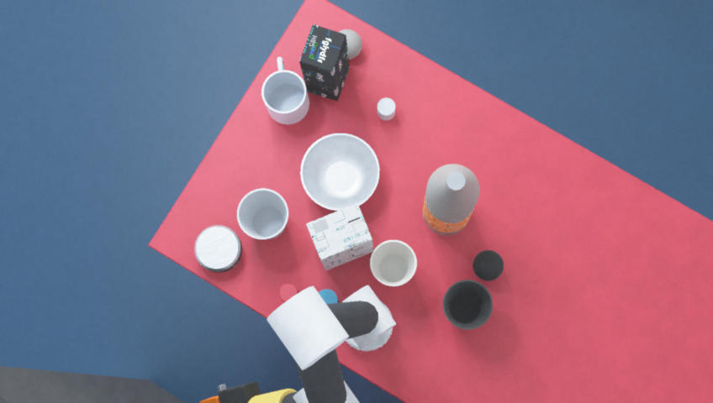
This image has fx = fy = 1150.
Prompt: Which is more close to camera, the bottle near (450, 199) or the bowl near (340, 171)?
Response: the bottle

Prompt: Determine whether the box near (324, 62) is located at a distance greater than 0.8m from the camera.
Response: yes

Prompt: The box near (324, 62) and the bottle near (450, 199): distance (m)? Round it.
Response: approximately 0.3m

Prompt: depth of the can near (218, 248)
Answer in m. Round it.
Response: approximately 2.1m

